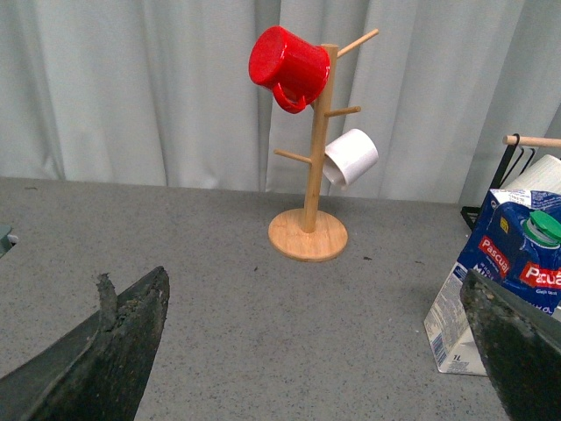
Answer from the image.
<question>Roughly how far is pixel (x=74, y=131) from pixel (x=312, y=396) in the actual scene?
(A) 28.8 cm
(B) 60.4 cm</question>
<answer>B</answer>
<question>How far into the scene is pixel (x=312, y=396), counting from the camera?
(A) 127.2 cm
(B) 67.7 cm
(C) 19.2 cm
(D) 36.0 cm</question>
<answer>D</answer>
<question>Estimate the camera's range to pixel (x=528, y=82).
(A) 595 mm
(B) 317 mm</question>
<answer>A</answer>
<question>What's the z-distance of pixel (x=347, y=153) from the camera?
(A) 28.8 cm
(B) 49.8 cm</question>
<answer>B</answer>
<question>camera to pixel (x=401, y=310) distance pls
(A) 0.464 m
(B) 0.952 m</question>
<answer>A</answer>
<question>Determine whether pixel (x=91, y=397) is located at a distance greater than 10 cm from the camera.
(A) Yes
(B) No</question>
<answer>B</answer>
